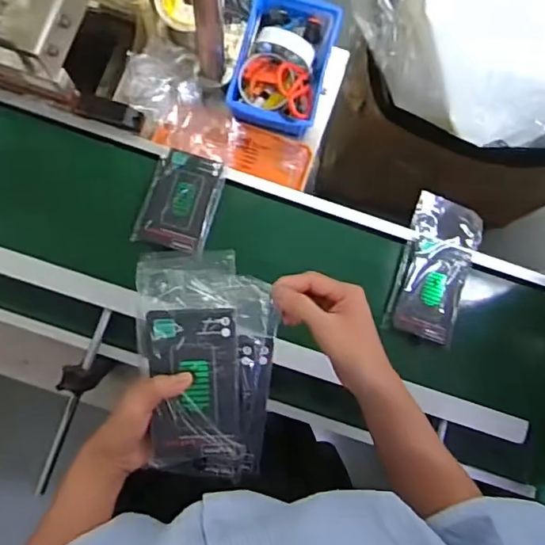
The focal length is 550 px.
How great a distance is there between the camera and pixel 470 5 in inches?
43.17

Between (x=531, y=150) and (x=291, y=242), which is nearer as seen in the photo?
(x=291, y=242)

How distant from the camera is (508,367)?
88.6cm

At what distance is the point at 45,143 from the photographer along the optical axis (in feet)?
2.614

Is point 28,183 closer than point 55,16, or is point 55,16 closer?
point 55,16

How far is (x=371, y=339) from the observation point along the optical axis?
489 millimetres

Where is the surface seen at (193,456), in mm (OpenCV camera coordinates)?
(-71, 165, 493)

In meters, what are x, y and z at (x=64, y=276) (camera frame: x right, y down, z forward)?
(-0.260, 0.005, 0.685)

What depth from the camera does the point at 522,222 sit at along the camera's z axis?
4.239 feet

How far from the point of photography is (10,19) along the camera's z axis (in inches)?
22.40

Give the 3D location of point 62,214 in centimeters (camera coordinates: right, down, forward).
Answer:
(-31.7, -8.8, 82.7)

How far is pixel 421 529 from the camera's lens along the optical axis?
401 millimetres

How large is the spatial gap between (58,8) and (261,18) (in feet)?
1.171

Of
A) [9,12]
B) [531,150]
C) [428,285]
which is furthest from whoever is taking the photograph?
[531,150]

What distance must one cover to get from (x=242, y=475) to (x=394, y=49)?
2.663 ft

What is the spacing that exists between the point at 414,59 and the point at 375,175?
233mm

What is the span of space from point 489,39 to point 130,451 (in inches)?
41.11

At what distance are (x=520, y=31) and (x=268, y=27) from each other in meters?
0.550

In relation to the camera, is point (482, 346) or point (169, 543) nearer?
point (169, 543)

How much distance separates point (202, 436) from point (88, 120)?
0.477 meters

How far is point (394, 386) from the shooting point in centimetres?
48.3

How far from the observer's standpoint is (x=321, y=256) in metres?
0.766

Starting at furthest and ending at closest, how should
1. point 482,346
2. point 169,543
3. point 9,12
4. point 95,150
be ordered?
1. point 482,346
2. point 95,150
3. point 9,12
4. point 169,543
